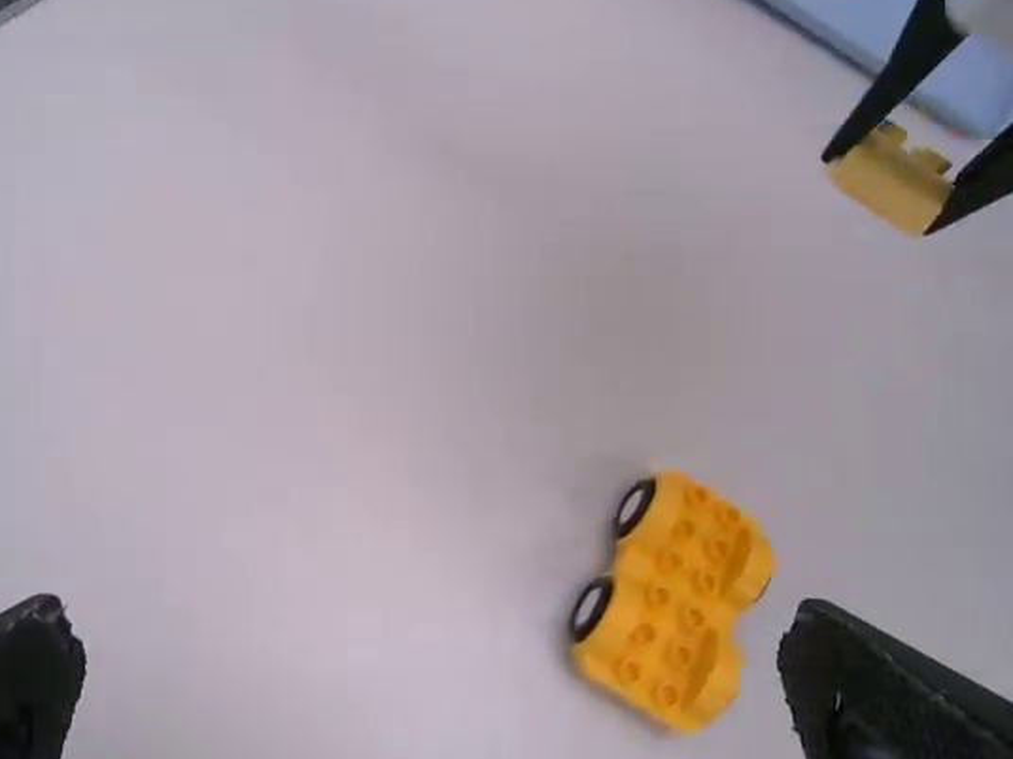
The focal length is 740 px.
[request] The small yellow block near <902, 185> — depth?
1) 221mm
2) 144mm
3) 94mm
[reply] 1
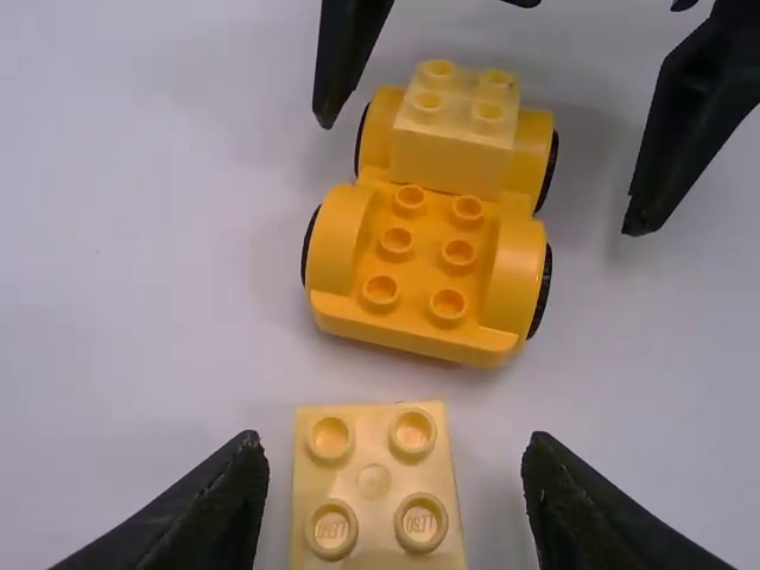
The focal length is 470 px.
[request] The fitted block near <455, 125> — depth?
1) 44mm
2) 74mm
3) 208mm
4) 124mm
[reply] 4
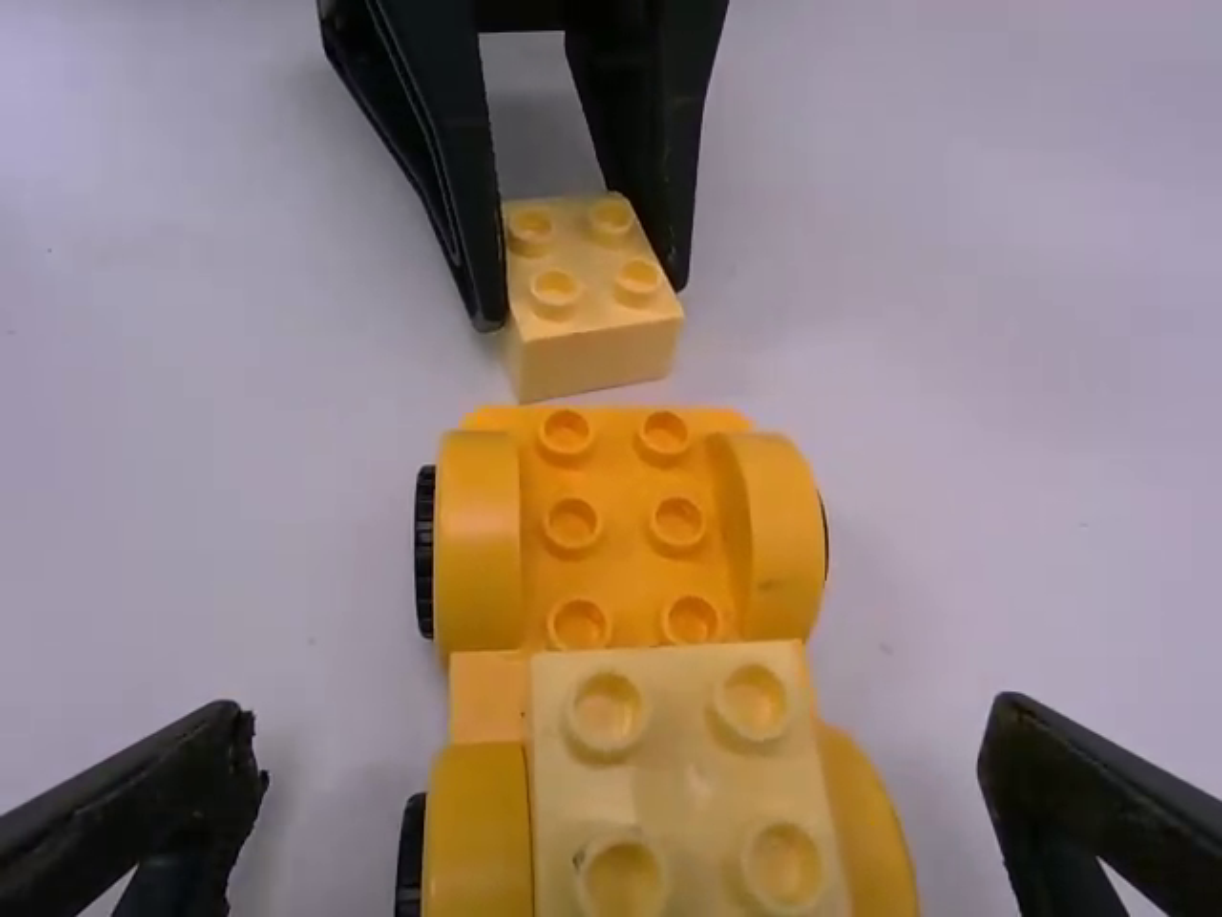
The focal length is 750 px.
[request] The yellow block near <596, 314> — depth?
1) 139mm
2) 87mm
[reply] 1
